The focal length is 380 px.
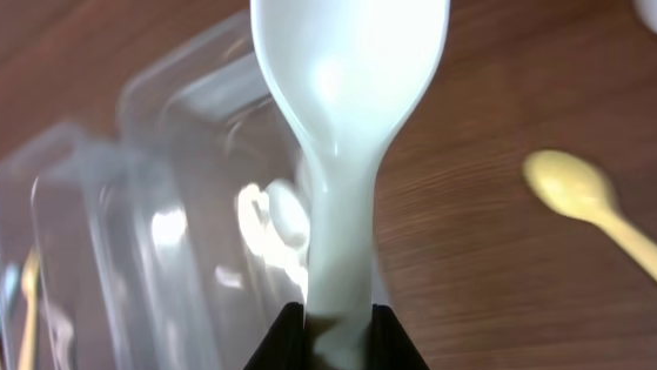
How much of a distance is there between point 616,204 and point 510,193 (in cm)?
6.1

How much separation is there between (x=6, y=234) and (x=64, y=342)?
170 millimetres

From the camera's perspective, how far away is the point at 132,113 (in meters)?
0.408

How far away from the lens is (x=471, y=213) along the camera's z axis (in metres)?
0.265

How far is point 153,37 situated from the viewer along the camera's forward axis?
0.405 metres

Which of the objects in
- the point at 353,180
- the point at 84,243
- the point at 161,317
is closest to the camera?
the point at 353,180

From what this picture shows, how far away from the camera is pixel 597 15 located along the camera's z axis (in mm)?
242

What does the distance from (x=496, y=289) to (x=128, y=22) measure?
0.451 meters

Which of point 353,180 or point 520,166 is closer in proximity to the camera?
point 353,180

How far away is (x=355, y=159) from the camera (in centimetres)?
8.6

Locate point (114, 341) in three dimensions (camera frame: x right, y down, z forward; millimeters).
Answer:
(-219, 160, 394)

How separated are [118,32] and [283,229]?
1.014 feet

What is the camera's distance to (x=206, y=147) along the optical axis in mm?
363

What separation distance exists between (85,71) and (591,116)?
50.6 centimetres

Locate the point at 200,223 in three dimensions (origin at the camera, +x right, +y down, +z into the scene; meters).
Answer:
(-0.120, 0.036, 0.360)

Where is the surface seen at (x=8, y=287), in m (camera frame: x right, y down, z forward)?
(-0.390, 0.125, 0.472)

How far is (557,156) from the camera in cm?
24.5

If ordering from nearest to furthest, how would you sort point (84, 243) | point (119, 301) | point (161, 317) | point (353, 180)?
point (353, 180) < point (161, 317) < point (119, 301) < point (84, 243)

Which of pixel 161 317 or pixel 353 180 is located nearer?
pixel 353 180

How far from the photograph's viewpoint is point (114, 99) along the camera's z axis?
1.385ft

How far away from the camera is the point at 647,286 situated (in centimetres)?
22.1

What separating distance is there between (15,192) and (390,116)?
1.865ft

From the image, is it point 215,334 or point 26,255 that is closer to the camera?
point 215,334
